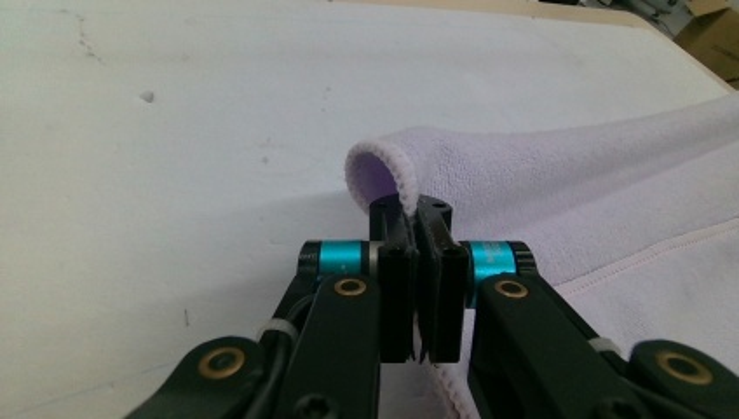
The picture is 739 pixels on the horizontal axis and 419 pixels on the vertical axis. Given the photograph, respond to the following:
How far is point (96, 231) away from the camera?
4.86 inches

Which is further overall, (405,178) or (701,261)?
(701,261)

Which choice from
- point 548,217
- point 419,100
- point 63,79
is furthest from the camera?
point 419,100

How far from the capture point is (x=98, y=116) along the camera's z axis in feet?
0.49

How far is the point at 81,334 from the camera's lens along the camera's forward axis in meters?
0.11

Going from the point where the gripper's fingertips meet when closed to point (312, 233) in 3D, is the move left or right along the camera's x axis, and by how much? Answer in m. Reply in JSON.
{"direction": "left", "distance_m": 0.032}

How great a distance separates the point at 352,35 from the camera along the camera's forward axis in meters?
0.24

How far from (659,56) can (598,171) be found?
0.28 metres

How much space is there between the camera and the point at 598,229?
0.641ft

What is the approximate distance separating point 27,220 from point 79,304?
3.5cm

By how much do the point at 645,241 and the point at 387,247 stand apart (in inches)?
7.42

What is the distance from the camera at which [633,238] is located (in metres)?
0.20

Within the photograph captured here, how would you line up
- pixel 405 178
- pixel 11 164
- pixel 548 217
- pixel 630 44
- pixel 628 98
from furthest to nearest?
pixel 630 44
pixel 628 98
pixel 548 217
pixel 11 164
pixel 405 178

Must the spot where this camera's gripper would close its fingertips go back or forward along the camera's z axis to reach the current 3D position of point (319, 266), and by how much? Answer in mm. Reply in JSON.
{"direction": "back", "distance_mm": 31}

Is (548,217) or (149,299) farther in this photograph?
(548,217)

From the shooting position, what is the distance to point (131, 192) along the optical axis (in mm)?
135

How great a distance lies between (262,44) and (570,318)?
0.663 feet

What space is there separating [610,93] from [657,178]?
92 mm

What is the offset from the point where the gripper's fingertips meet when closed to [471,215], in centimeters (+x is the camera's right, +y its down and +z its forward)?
(3.4, -0.5, 4.8)

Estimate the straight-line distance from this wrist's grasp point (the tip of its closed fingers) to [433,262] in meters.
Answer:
0.03

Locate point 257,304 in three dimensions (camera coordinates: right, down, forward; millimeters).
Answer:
(-37, 31, 124)

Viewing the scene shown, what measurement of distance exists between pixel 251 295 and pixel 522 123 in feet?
0.63

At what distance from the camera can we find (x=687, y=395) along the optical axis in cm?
5.0

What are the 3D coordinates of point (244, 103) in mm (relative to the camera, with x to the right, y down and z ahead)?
(-59, -49, 177)

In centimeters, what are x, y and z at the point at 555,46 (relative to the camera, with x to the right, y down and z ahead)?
(15.8, -13.9, 32.2)

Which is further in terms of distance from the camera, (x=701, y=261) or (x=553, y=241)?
(x=701, y=261)

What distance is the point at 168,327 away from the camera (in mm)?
113
